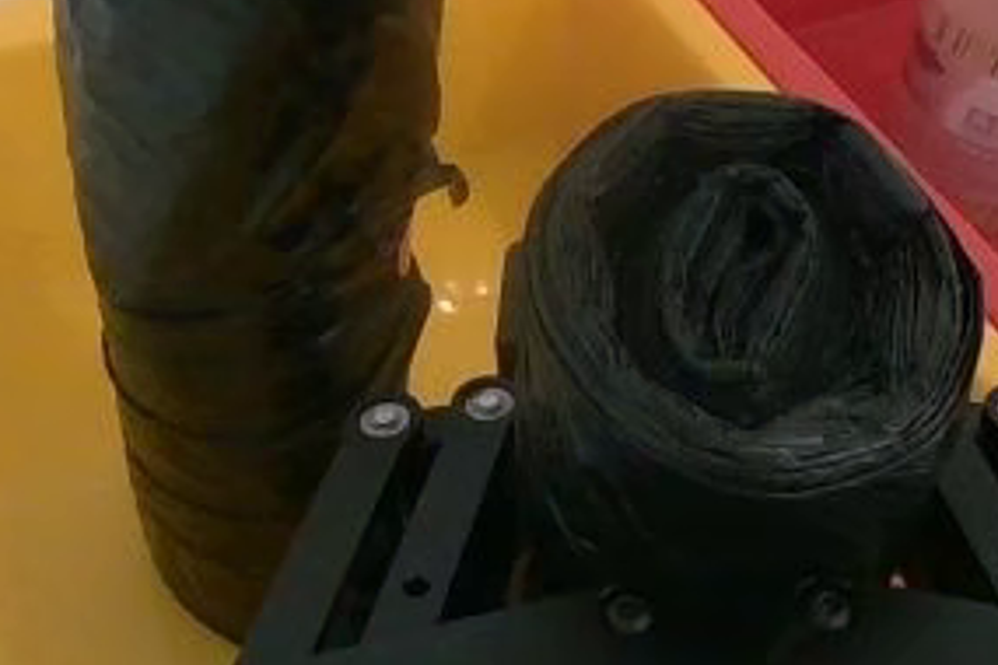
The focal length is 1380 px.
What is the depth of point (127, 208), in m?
0.181
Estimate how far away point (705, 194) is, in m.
0.142
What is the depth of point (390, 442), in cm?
14.8
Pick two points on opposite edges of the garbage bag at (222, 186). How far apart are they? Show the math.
Physical size ≈ 4.9 cm
Edges: (78, 200), (441, 167)
Apparent size = √((441 - 78)² + (200 - 167)²) = 364 px
